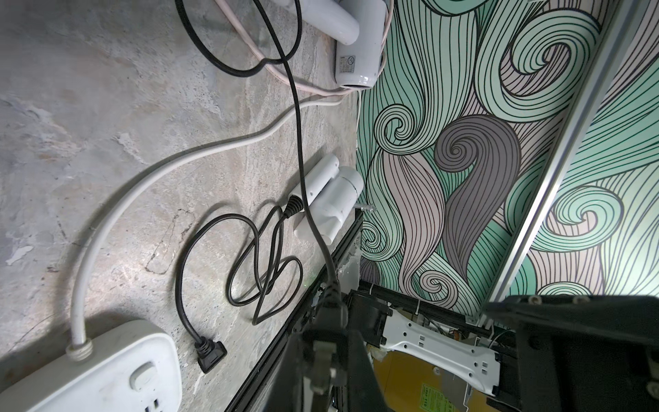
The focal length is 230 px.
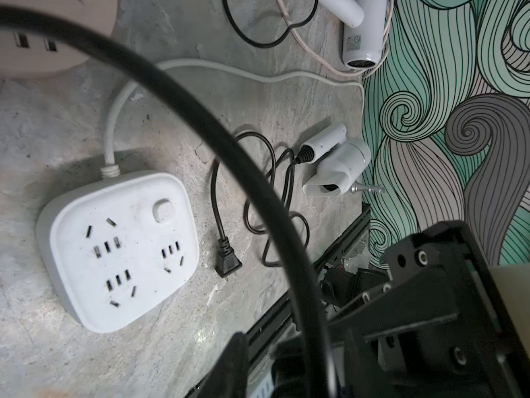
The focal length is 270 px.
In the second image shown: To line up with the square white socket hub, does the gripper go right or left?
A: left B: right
A: left
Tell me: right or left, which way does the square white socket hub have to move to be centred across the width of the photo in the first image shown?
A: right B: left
A: right
